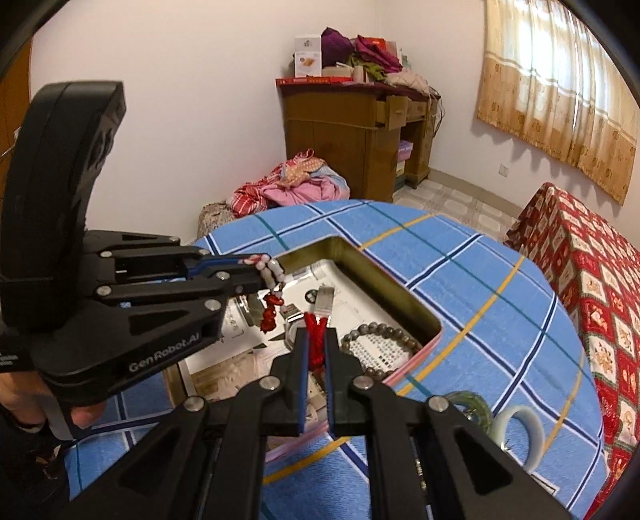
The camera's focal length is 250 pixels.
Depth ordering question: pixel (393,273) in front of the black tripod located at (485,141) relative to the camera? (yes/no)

The camera can't see the black tripod from here.

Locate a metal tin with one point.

(384,275)

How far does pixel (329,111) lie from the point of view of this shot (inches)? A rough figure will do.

40 in

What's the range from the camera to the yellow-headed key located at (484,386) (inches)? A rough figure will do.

I can't spot any yellow-headed key.

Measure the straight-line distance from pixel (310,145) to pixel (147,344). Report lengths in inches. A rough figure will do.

53 in

